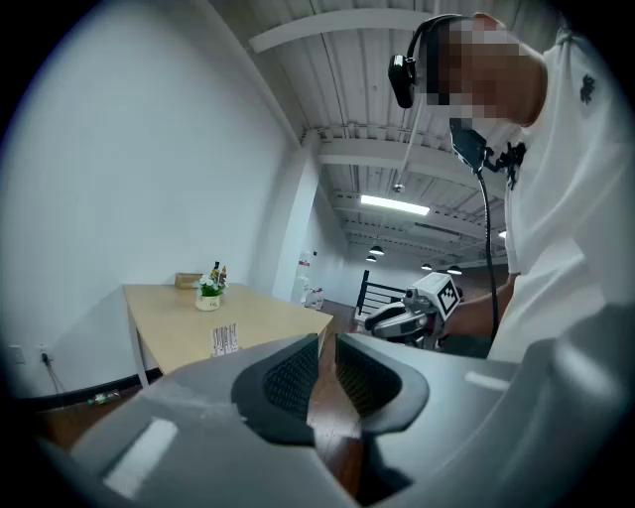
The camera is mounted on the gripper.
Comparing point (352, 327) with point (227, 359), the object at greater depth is point (352, 327).
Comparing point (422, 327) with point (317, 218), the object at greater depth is point (317, 218).
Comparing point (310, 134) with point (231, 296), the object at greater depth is point (310, 134).
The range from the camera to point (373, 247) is 4.17 m.
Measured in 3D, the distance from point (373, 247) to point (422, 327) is 4.16 m.
